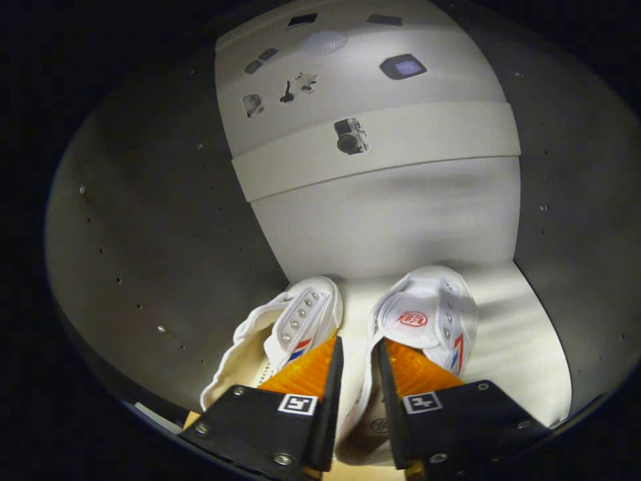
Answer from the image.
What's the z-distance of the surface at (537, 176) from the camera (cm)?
11.3 centimeters

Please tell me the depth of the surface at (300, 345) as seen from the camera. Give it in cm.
15.6 centimeters

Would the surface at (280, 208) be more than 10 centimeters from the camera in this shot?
yes

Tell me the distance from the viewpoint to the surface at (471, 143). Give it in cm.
15.3 centimeters

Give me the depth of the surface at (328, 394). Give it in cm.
7.3 centimeters

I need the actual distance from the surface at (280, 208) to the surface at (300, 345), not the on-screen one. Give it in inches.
7.2 inches

